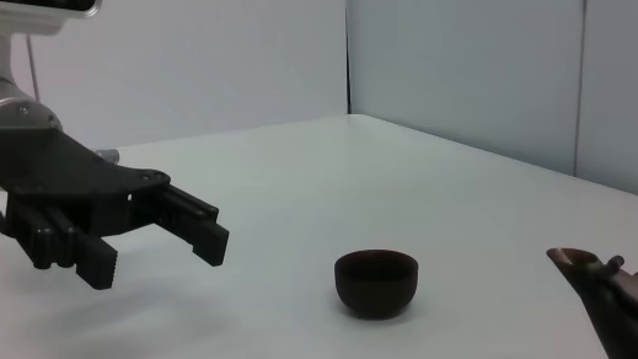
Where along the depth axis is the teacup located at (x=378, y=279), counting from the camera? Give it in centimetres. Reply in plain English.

From the viewpoint of this photo, the teacup located at (x=378, y=279) is 46.5 cm away.

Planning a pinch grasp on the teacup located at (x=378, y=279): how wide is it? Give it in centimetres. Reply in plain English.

The width of the teacup located at (x=378, y=279) is 4.9 cm.

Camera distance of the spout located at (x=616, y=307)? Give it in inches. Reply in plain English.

From where the picture was taken, the spout located at (x=616, y=307) is about 11.5 in away.

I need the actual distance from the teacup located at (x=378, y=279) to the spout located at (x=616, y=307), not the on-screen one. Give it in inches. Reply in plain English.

The vector from the teacup located at (x=378, y=279) to the spout located at (x=616, y=307) has a length of 7.5 in.

